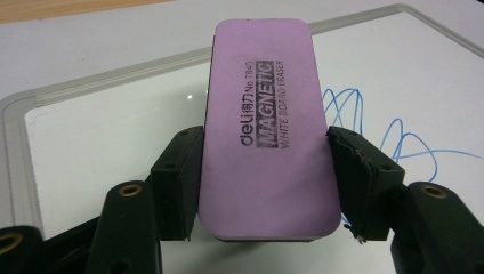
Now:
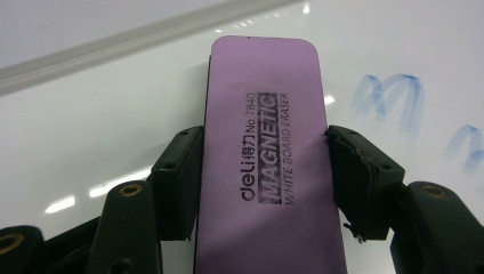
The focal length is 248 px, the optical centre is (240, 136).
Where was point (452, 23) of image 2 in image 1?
[378, 60]
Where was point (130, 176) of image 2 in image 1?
hidden
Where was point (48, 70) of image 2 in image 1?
[94, 84]
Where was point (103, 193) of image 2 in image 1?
[145, 166]
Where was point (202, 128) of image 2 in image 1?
on the gripper
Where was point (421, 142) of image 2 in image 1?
[370, 129]
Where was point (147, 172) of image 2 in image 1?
hidden
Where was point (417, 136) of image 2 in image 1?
[367, 126]
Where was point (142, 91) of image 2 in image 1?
[169, 99]
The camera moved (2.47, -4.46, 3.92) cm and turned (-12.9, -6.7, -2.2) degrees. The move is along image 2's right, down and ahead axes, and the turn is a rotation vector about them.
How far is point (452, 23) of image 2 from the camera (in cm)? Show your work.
Match in image 1: (378, 60)
Lens distortion: small
With the camera's turn undone = (378, 60) rotated by (12.9, 6.7, 2.2) degrees = (441, -9)
Shift in y = -9 - 23 = -32 px
Pixels from centre = -9 - 136 = -145 px
Depth = (focal length × move down - pixels from centre × move ahead) / shift = (248 × (-4.46) - (-145) × 3.92) / (-32) = (-1106.08 - (-568.4)) / (-32) = -537.68 / (-32) = 16.8 cm
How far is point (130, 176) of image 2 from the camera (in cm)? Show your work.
Match in image 1: hidden, so can't triangulate
Depth by eye ≈ 11.8 cm
